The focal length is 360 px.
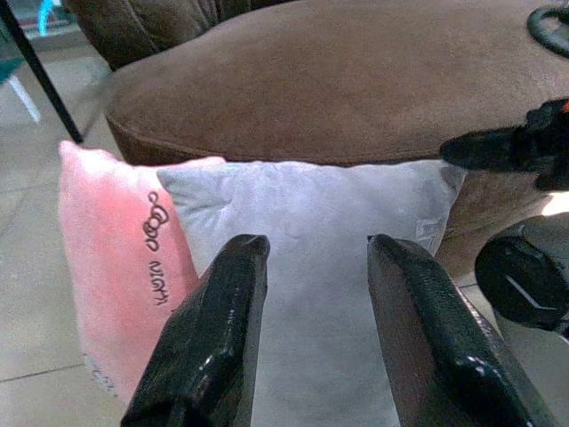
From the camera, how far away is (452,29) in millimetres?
417

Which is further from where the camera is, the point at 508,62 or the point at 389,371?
the point at 508,62

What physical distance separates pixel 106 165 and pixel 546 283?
44.0 cm

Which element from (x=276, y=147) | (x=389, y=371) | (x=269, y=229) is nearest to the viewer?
(x=389, y=371)

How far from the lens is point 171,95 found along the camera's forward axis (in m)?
0.416

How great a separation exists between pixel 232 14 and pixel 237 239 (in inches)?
26.23

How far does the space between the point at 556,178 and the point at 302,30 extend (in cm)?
32.1

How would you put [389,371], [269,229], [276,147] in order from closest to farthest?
[389,371], [269,229], [276,147]

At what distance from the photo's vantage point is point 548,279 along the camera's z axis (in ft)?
1.005

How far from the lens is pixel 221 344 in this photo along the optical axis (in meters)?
0.058

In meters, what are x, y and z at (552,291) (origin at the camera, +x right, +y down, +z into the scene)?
(0.222, 0.065, 0.302)

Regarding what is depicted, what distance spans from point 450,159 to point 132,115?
0.358 metres

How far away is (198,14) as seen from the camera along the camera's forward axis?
0.568 m

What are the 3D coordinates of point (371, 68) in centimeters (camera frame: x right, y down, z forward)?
(8.7, -15.4, 37.9)

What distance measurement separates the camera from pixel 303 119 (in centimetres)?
36.1

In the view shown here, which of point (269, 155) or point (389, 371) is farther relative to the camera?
point (269, 155)

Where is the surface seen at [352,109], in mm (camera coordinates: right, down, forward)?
(64, -105, 361)

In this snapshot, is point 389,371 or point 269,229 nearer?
point 389,371

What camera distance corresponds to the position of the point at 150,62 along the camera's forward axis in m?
0.479

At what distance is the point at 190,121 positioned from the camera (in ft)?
1.277

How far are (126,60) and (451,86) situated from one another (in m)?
0.444

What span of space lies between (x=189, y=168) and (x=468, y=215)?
1.011 feet

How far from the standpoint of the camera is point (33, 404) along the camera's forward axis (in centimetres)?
54.3
